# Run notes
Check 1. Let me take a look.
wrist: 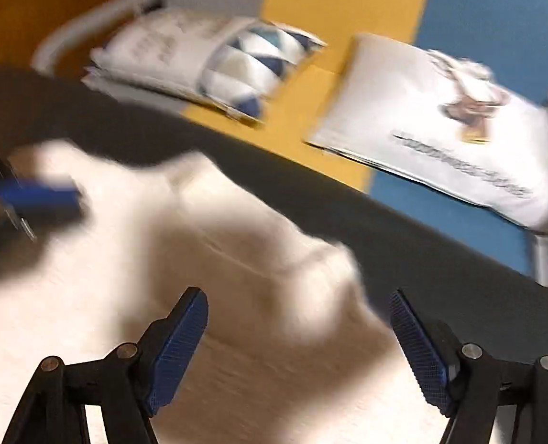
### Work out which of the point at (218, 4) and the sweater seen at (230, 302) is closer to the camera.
The sweater seen at (230, 302)

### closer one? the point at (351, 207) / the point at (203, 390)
The point at (203, 390)

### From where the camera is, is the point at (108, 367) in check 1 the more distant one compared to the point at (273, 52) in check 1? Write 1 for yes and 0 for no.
0

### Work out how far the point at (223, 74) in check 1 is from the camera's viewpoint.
47.7 cm

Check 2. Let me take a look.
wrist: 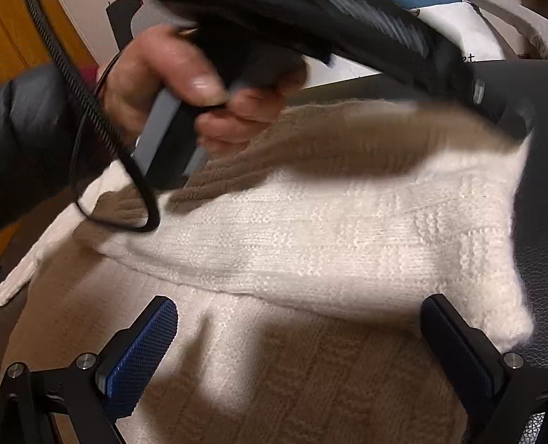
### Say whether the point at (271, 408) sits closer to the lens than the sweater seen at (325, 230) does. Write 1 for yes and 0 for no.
1

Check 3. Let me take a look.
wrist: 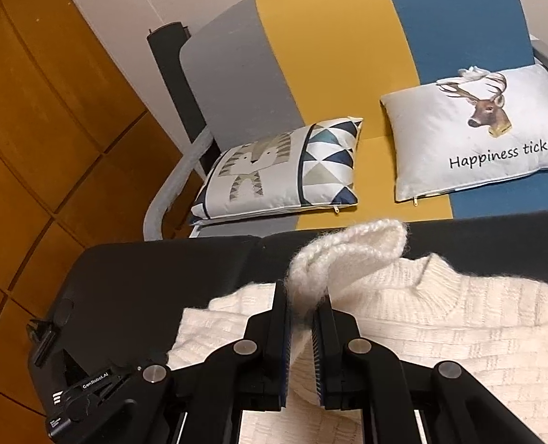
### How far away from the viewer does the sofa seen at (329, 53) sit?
71.4 cm

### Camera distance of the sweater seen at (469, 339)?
21.1 cm

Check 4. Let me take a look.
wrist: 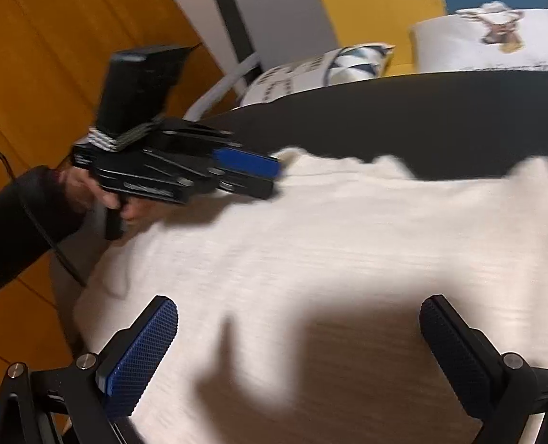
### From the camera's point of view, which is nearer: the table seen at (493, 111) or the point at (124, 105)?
The point at (124, 105)

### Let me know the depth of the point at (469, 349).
6.6 cm

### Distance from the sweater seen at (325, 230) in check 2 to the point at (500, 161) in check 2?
10.1 cm

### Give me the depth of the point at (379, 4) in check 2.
7.3 cm

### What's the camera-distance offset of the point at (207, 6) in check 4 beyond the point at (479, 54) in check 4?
76.3 cm

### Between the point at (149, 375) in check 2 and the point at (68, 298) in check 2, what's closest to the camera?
The point at (149, 375) in check 2

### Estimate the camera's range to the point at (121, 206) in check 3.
124.7 cm

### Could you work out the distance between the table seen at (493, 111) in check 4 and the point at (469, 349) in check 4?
26.5 cm

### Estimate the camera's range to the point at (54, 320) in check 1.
13.7 cm

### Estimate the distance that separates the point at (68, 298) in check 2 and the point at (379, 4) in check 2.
32.0 cm

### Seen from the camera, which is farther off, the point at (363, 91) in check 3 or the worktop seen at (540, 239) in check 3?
The point at (363, 91) in check 3

